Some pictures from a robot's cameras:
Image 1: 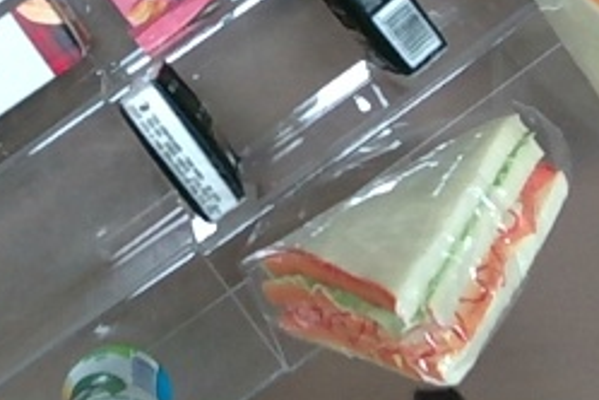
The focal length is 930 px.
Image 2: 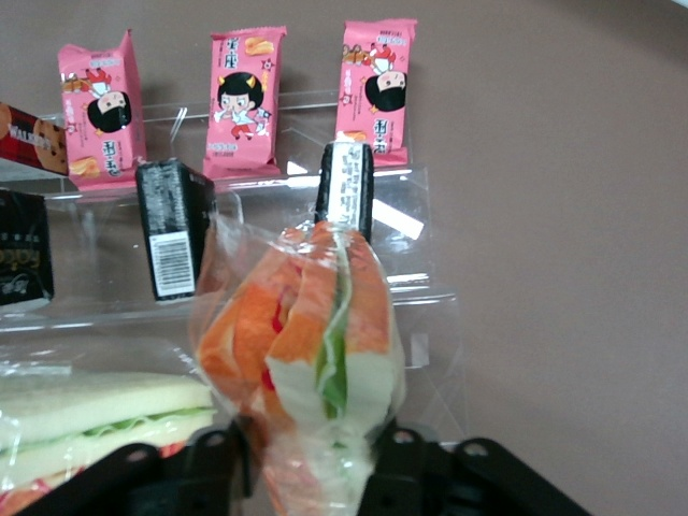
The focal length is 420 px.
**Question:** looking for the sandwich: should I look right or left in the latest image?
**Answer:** Left.

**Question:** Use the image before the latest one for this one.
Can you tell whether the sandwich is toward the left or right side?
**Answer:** Right.

